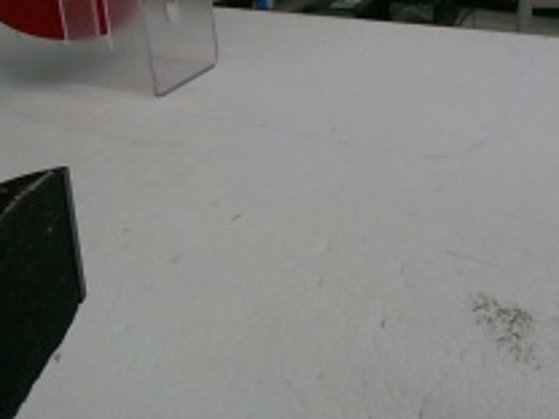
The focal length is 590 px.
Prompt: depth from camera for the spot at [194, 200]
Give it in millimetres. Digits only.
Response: 254

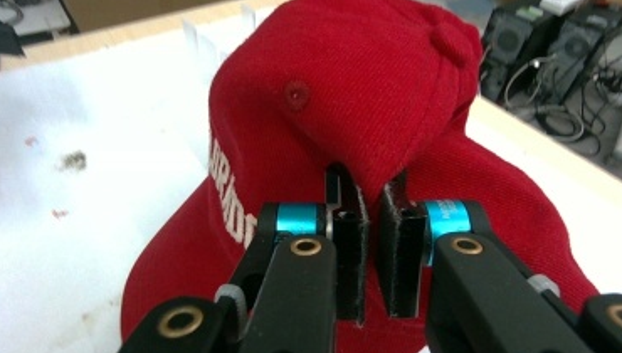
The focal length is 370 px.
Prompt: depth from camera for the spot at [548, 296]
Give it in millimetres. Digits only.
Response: 60

